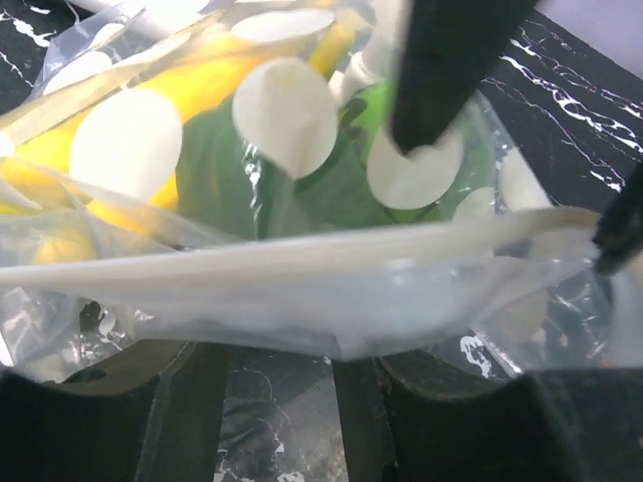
**is the surface at column 571, row 70 more distant from the lens than the surface at column 73, row 138**
Yes

**does the surface at column 247, row 389 exceed 8 centimeters in distance from the camera**
Yes

**Estimate depth: the surface at column 52, row 139. Report lengths in centimetres.**
10.4

**What is the direct line distance between the surface at column 247, row 389 and the surface at column 197, row 407 in centimetres?**
10.5

